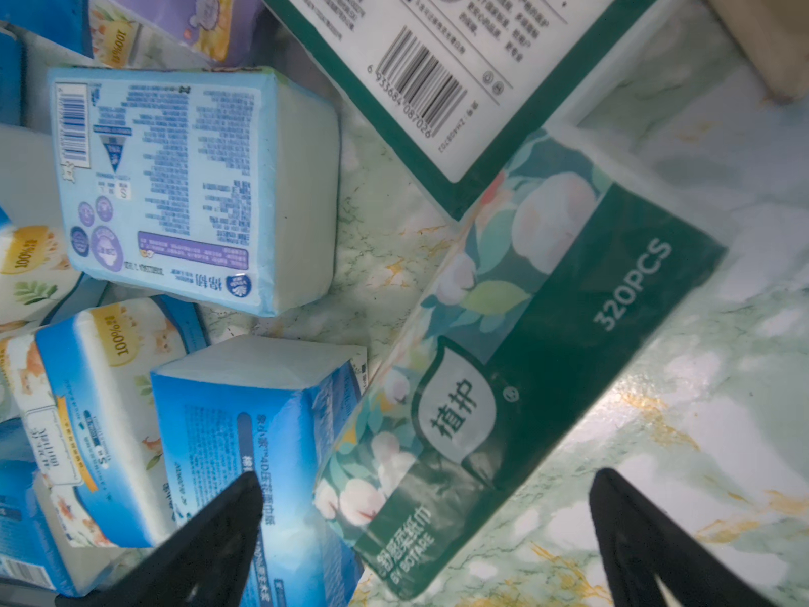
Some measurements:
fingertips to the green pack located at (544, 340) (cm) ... 5.2
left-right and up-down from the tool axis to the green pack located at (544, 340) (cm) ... 3.2 right / 4.0 up
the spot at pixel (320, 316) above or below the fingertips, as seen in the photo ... above
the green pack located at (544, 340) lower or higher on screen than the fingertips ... higher
